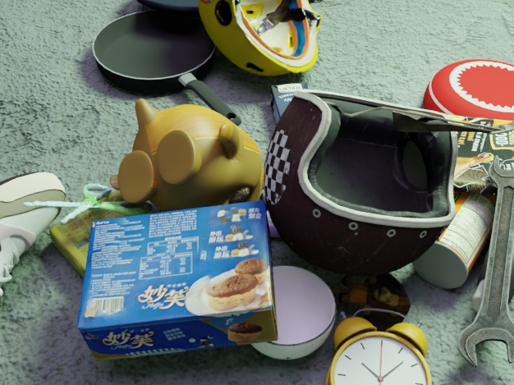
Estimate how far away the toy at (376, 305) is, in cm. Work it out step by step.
Edges: (336, 303), (410, 303)
Actual size across the view ≈ 8.9 cm
Size in pixels = 410 − 336 = 74 px
Focal length ≈ 750 px
Depth = focal length × actual size / size in pixels = 750 × 8.9 / 74 = 90.2 cm
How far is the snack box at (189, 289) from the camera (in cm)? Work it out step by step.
Edges: (81, 294), (272, 272)
Actual size across the view ≈ 21.4 cm
Size in pixels = √((272 − 81)² + (294 − 272)²) = 192 px
Depth = focal length × actual size / size in pixels = 750 × 21.4 / 192 = 83.6 cm
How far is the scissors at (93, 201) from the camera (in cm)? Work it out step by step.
Edges: (24, 202), (148, 210)
Actual size across the view ≈ 15.2 cm
Size in pixels = √((148 − 24)² + (210 − 202)²) = 124 px
Depth = focal length × actual size / size in pixels = 750 × 15.2 / 124 = 91.9 cm
